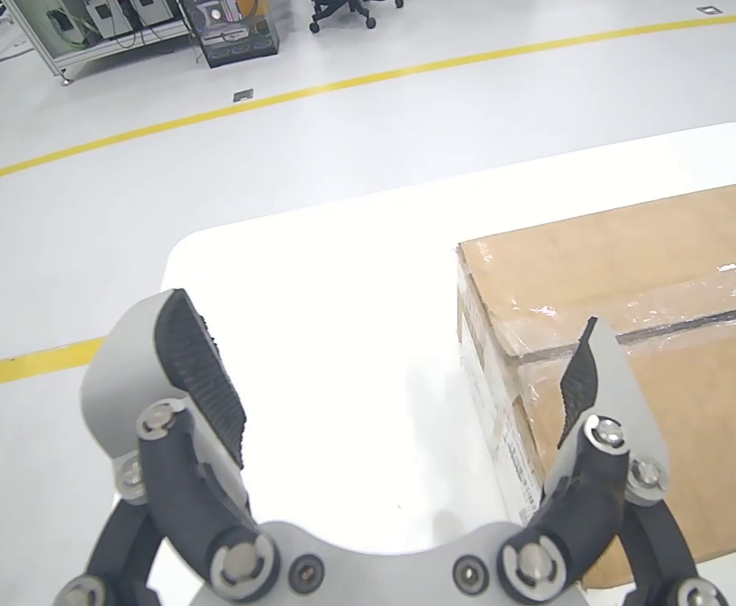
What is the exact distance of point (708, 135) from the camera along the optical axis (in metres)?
0.567

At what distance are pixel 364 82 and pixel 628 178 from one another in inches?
76.94

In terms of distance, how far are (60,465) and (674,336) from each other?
145.7 centimetres

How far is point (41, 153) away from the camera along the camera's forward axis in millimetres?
2234

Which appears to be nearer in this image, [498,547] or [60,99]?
[498,547]

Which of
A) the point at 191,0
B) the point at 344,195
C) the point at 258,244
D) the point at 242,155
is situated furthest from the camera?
the point at 191,0

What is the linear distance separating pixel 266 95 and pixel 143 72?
118.0cm

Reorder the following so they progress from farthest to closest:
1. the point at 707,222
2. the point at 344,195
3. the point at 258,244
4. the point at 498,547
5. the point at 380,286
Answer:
the point at 344,195
the point at 258,244
the point at 380,286
the point at 707,222
the point at 498,547

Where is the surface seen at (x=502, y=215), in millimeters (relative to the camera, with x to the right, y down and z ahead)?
(194, -127, 544)

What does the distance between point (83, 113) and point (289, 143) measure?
1.600 m

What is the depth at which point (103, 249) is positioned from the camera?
163.3cm

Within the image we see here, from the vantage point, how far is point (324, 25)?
272.6cm

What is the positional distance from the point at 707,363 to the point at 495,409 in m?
0.140

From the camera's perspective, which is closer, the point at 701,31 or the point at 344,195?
the point at 344,195

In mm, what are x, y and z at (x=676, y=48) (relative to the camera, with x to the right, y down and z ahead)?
(1719, -1431, 1941)

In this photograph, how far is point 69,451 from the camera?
3.697 feet

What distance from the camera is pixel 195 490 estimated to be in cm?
6.7

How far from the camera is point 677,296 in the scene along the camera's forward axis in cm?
24.5

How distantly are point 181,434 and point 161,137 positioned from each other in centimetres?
247.6

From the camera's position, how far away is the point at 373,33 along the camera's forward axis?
2529mm

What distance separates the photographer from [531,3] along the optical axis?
248.4 centimetres

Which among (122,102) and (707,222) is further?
(122,102)

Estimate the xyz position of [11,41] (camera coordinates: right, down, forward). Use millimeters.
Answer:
(-3597, -2629, 3733)
